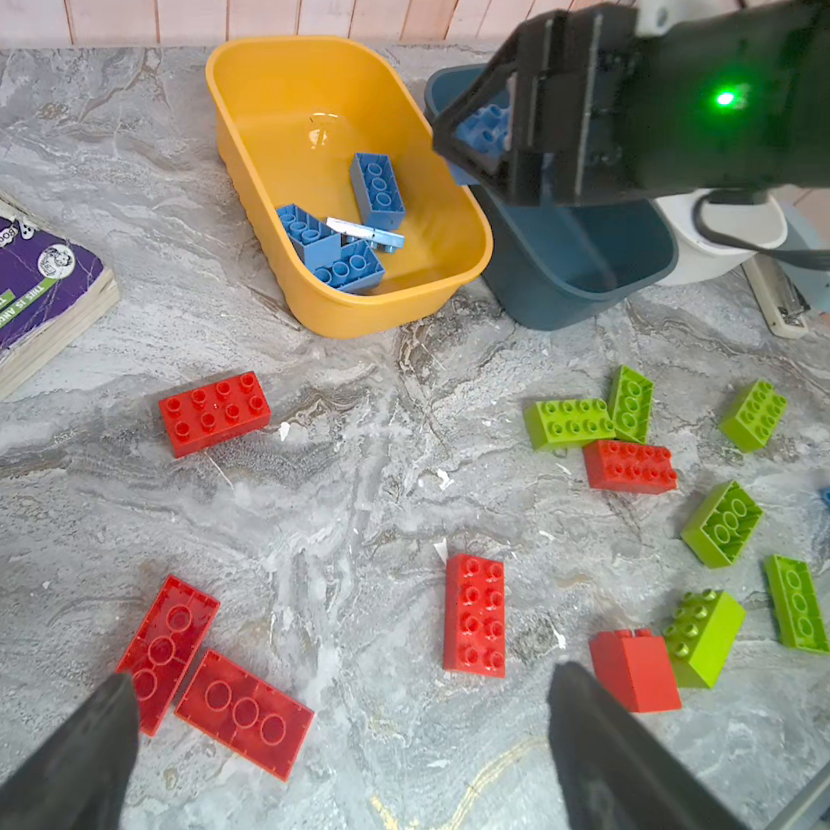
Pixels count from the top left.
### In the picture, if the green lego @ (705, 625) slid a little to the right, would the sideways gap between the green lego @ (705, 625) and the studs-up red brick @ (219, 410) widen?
yes

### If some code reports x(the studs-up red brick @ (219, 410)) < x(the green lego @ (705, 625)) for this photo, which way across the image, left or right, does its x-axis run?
right

